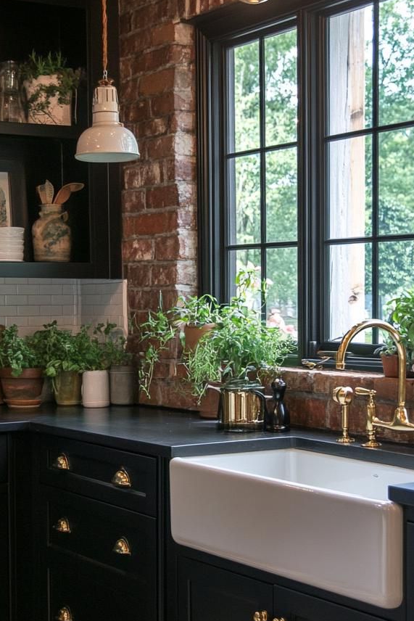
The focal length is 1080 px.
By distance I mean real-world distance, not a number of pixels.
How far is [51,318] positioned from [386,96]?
197 centimetres

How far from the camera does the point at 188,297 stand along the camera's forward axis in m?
4.15

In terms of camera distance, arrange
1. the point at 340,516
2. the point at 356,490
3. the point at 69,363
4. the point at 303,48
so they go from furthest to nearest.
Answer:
the point at 69,363 → the point at 303,48 → the point at 356,490 → the point at 340,516

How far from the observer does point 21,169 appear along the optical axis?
4.60 m

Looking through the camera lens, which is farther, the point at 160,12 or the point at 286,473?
the point at 160,12

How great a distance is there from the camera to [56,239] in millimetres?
4427

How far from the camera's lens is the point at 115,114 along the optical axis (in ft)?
11.4

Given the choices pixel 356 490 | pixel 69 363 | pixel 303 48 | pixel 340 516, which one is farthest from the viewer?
pixel 69 363

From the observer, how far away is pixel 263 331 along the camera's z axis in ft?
11.6

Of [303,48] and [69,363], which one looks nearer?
[303,48]

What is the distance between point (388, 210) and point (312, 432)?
2.41ft

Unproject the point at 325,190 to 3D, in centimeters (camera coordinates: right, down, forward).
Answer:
(40, -40, 362)

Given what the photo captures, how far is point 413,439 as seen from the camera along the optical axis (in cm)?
306

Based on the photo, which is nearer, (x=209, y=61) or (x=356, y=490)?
(x=356, y=490)

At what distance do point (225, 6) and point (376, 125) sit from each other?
854 mm

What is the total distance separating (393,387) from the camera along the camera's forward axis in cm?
312

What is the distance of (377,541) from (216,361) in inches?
52.4

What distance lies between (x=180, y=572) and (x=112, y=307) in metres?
1.72

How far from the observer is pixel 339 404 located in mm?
3337

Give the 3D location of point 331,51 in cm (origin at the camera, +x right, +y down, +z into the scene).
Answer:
(41, -86, 360)

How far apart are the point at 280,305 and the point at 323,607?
1503 mm

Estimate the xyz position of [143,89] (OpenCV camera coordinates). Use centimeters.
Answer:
(-25, -88, 432)

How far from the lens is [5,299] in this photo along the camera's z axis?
181 inches
